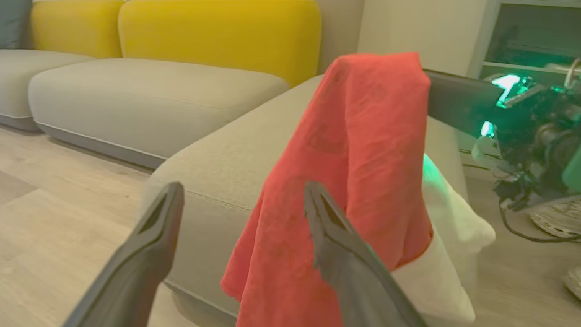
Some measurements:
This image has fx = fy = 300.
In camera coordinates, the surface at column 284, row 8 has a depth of 1.36 m.
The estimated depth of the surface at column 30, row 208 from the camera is 0.94 m.
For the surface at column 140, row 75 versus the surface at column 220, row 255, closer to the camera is the surface at column 220, row 255.
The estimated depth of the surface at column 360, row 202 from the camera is 0.15 m.
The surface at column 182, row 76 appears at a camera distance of 1.24 m.
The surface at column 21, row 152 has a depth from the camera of 1.30 m.
